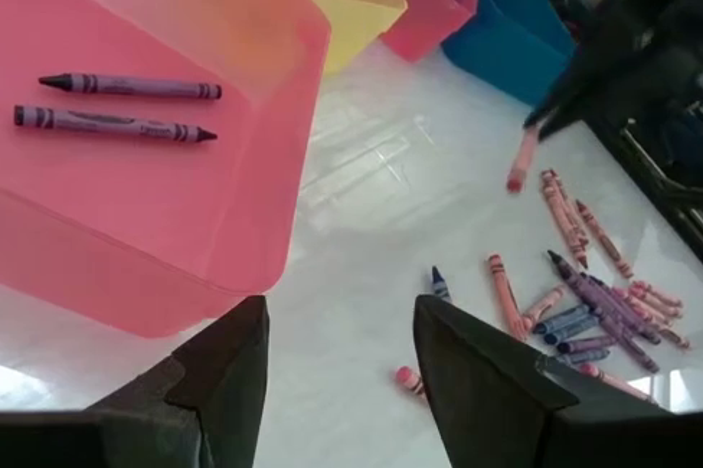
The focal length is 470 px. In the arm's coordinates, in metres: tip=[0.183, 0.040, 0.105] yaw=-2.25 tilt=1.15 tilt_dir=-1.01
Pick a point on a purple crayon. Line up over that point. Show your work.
Purple crayon: at (32, 117)
Going straight down, the gripper lands at: (169, 428)
Gap right in the image ≈ -0.087 m
Gap up in the image ≈ 0.107 m
Image right, in the arm's axes = (cos(yaw), sin(yaw)) = (cos(-2.25), sin(-2.25)) = (-0.628, -0.778)
Image up, in the arm's axes = (-sin(yaw), cos(yaw)) = (0.778, -0.628)
Move = gap right × image right + gap up × image up = -0.087 × (-0.628, -0.778) + 0.107 × (0.778, -0.628) = (0.138, 0.000) m
Goal = tip + move = (0.183, 0.040) + (0.138, 0.000) = (0.321, 0.040) m
Distance to move = √(0.138² + 0.000²) = 0.138 m
Lined up to begin with (within 0.02 m)? 0.138 ≥ 0.02, so no
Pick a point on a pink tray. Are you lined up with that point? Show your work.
Pink tray: at (128, 226)
Going straight down, the gripper lands at: (169, 428)
Gap right in the image ≈ -0.036 m
Gap up in the image ≈ 0.078 m
Image right, in the arm's axes = (cos(yaw), sin(yaw)) = (cos(-2.25), sin(-2.25)) = (-0.628, -0.778)
Image up, in the arm's axes = (-sin(yaw), cos(yaw)) = (0.778, -0.628)
Move = gap right × image right + gap up × image up = -0.036 × (-0.628, -0.778) + 0.078 × (0.778, -0.628) = (0.083, -0.021) m
Goal = tip + move = (0.183, 0.040) + (0.083, -0.021) = (0.266, 0.019) m
Distance to move = √(0.083² + (-0.021)²) = 0.086 m
Lined up (within 0.02 m)? 0.086 ≥ 0.02, so no
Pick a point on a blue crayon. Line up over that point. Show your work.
Blue crayon: at (571, 314)
Going straight down, the gripper lands at: (169, 428)
Gap right in the image ≈ 0.311 m
Gap up in the image ≈ 0.139 m
Image right, in the arm's axes = (cos(yaw), sin(yaw)) = (cos(-2.25), sin(-2.25)) = (-0.628, -0.778)
Image up, in the arm's axes = (-sin(yaw), cos(yaw)) = (0.778, -0.628)
Move = gap right × image right + gap up × image up = 0.311 × (-0.628, -0.778) + 0.139 × (0.778, -0.628) = (-0.087, -0.329) m
Goal = tip + move = (0.183, 0.040) + (-0.087, -0.329) = (0.096, -0.289) m
Distance to move = √((-0.087)² + (-0.329)²) = 0.340 m
Lined up to begin with (within 0.02 m)? 0.340 ≥ 0.02, so no
